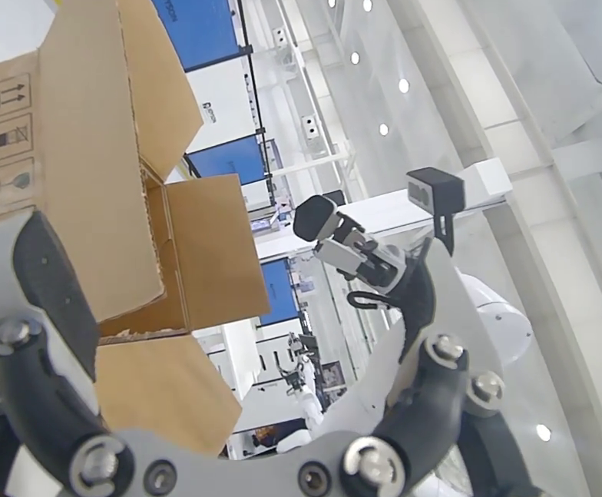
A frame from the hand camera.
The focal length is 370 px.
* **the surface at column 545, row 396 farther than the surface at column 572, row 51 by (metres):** 1.22
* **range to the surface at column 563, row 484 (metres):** 5.14
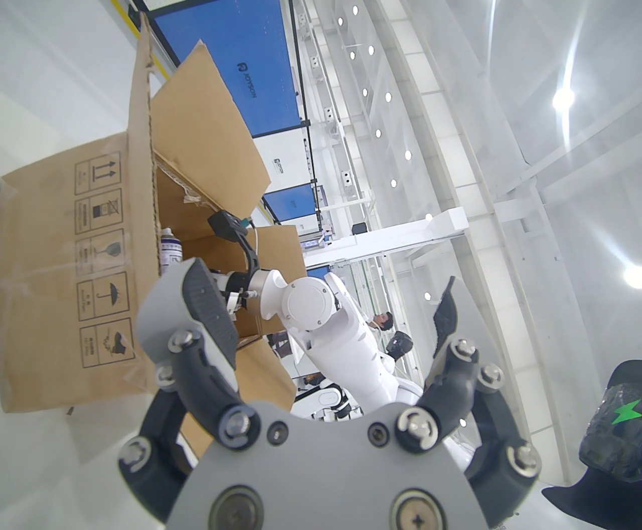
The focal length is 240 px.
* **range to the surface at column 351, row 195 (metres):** 6.62
